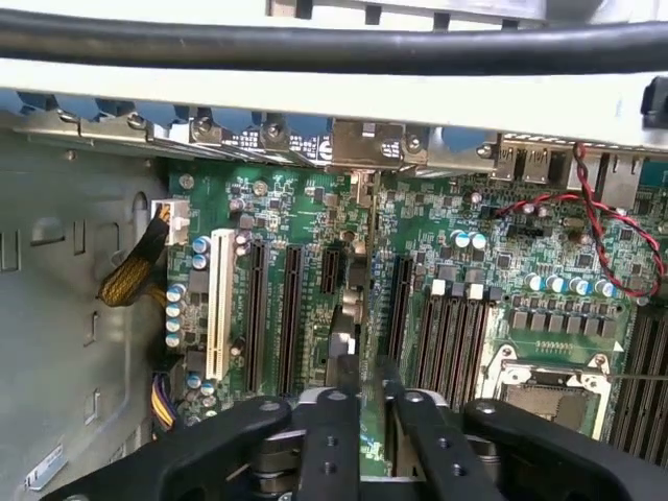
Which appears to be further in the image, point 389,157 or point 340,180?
point 340,180

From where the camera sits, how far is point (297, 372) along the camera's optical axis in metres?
0.25

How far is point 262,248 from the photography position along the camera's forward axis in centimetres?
22.9

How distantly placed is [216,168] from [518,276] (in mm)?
182

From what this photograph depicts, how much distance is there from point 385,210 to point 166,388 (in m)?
0.16

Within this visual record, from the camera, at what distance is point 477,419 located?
10.1 centimetres

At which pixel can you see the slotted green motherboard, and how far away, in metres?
(470,270), 0.232 metres

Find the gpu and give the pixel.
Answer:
(371,432)

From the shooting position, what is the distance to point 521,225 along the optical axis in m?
0.23

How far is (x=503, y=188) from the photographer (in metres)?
0.23

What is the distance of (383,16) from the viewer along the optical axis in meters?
0.23

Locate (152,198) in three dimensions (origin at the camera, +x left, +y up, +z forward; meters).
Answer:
(0.102, 0.032, 0.231)

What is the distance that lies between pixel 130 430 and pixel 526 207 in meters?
0.25

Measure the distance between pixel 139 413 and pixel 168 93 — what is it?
219mm

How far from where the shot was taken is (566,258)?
0.761ft

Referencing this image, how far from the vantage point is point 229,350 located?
0.24 m

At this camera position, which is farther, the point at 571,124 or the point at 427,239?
the point at 427,239

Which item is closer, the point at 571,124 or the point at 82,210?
the point at 571,124

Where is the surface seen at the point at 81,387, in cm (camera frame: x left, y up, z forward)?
(11.3, -5.9, 18.2)
